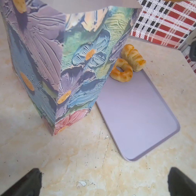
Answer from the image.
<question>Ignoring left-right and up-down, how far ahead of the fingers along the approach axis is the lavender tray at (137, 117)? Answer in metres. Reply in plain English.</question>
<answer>Around 0.291 m to go.</answer>
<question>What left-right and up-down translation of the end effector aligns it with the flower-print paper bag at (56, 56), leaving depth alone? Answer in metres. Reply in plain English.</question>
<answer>I'd say 0.048 m left and 0.066 m up.</answer>
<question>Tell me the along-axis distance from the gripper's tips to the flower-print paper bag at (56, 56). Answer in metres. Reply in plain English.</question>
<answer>Around 0.078 m forward.</answer>
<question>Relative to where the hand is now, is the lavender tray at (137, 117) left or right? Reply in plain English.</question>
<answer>Right, judging by the image.</answer>
